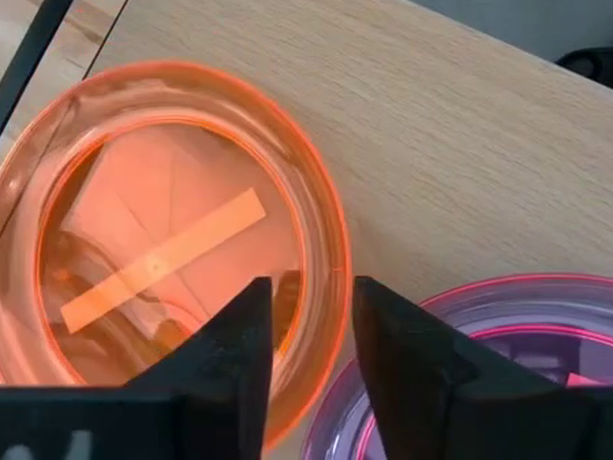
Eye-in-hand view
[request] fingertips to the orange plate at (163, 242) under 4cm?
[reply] Nope.
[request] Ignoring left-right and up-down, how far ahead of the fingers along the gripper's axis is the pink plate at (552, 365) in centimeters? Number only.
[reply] 1.7
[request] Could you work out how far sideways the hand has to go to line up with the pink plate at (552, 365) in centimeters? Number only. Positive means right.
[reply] +7.6
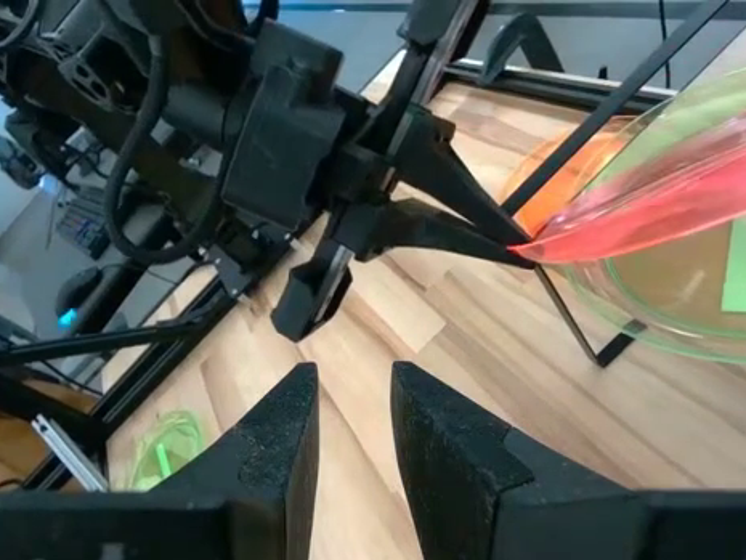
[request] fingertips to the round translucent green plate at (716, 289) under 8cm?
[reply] Nope.
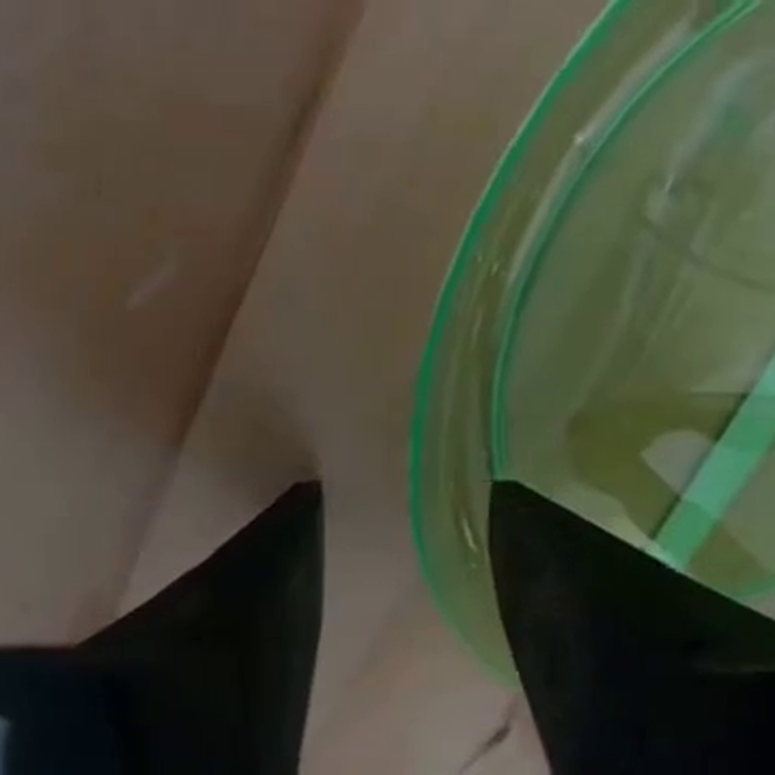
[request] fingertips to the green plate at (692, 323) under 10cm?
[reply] Yep.
